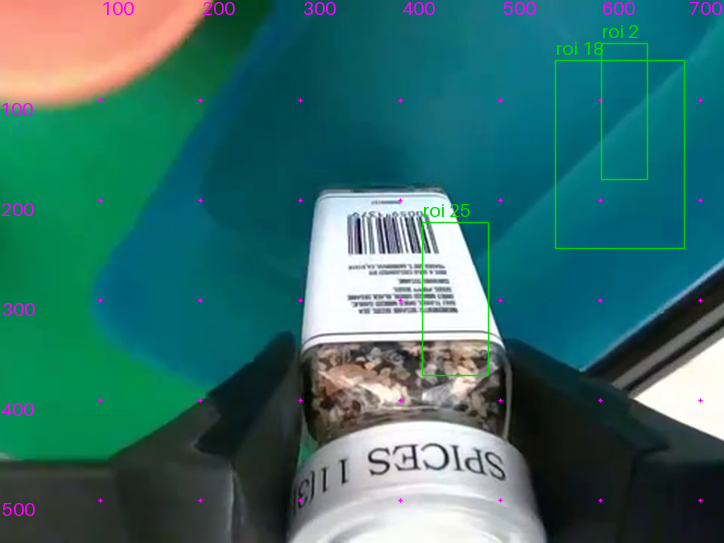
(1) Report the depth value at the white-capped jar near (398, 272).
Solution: 11.1 centimeters
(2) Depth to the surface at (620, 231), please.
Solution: 18.1 centimeters
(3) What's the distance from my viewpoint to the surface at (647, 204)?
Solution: 17.8 centimeters
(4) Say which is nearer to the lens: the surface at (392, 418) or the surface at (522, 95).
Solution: the surface at (392, 418)
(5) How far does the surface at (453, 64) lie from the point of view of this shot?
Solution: 16.3 centimeters
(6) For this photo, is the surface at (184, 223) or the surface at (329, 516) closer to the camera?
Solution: the surface at (329, 516)
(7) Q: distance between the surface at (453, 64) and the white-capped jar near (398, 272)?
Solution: 8.9 centimeters
